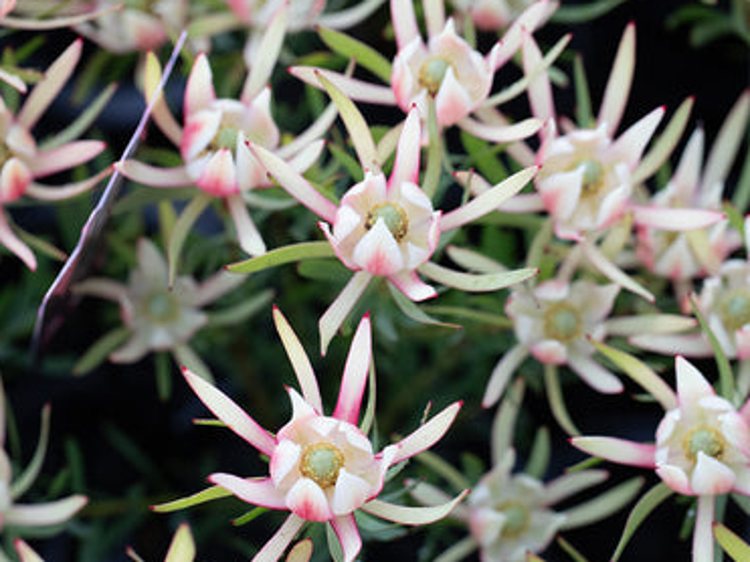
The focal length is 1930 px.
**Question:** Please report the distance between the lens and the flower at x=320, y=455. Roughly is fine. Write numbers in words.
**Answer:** Fifty-four centimetres

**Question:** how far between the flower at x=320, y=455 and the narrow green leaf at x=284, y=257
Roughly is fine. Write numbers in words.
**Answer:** Seven centimetres

